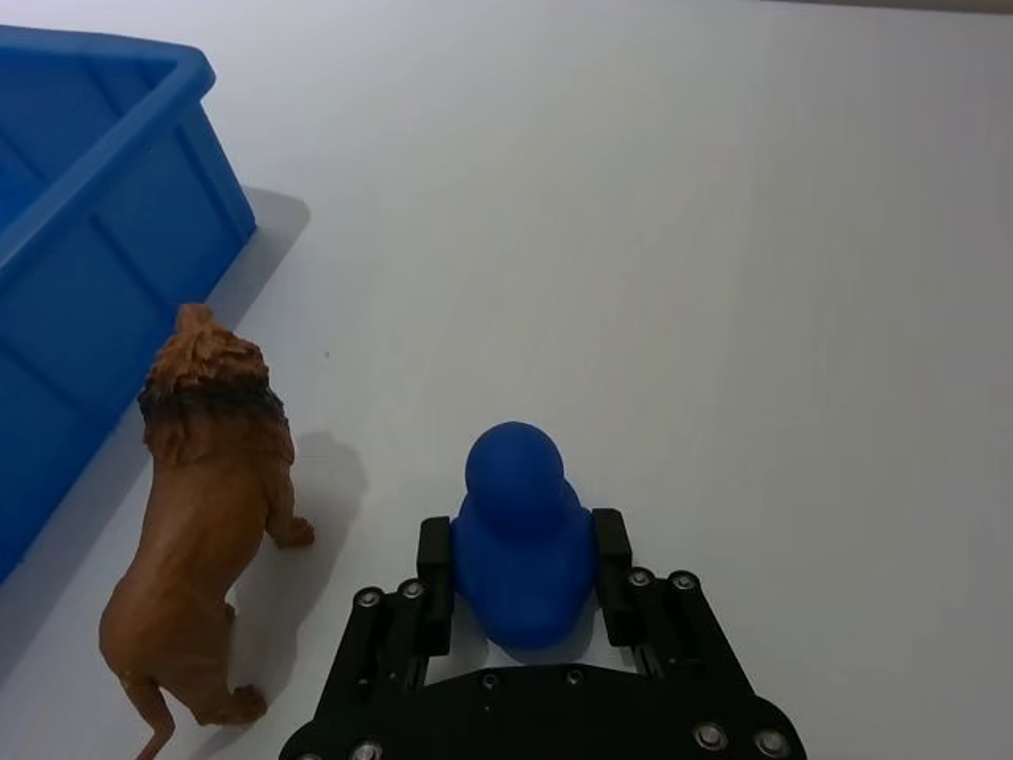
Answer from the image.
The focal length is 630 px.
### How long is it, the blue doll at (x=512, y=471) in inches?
roughly 2.2 inches

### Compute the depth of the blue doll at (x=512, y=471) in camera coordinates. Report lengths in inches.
roughly 5.9 inches

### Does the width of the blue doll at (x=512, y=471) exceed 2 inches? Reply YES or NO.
NO

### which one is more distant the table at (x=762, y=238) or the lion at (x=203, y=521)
the table

